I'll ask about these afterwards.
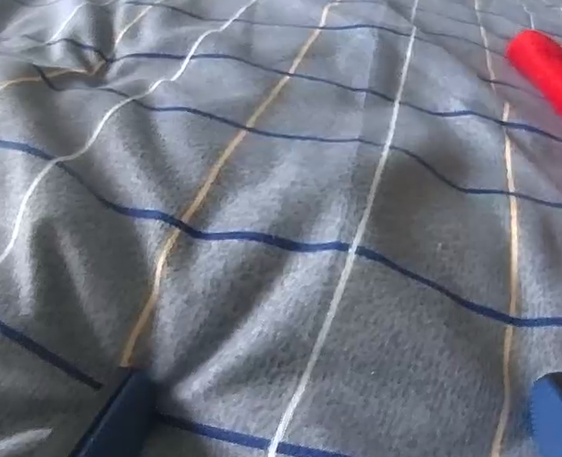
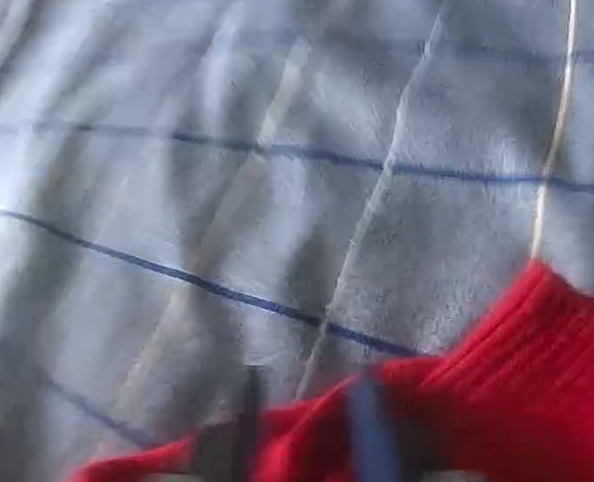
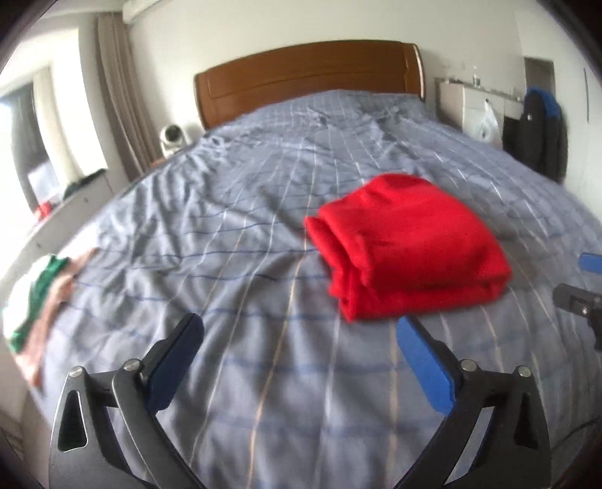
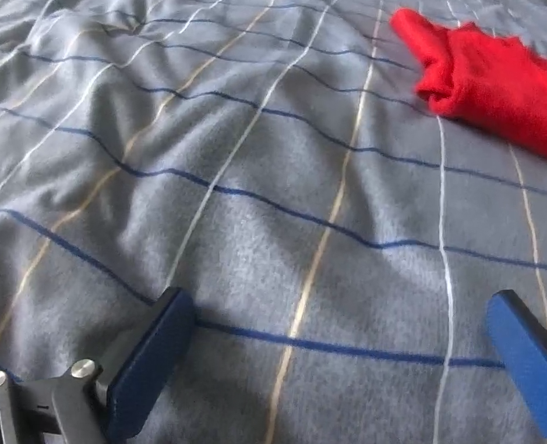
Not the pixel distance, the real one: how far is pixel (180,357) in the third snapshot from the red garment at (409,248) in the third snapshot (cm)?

18.1 cm or so.

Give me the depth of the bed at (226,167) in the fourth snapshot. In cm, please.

Around 14.3 cm.

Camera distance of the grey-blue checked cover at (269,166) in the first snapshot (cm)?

Roughly 14.5 cm.

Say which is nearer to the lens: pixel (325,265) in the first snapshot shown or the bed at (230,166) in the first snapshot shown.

The nearer one is pixel (325,265) in the first snapshot shown.

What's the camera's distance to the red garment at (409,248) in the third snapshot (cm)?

The depth is 18.1 cm.

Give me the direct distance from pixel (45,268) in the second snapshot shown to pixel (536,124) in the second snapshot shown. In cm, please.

~18.1 cm

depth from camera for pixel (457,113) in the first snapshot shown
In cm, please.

18.3 cm or so.

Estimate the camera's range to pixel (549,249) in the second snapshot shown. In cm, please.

Roughly 12.1 cm.

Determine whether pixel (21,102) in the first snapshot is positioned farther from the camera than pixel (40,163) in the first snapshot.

Yes

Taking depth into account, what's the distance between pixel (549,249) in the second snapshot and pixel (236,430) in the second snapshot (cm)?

That's roughly 8.3 cm.

